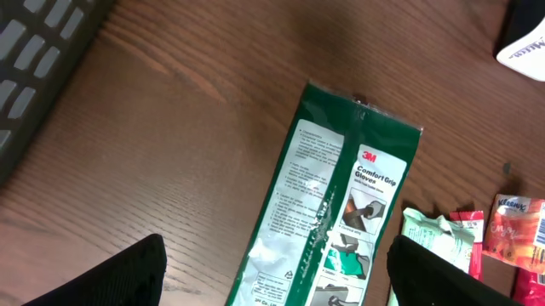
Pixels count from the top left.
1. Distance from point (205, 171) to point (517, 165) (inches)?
Straight line: 14.7 inches.
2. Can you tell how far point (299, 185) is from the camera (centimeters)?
28.2 centimeters.
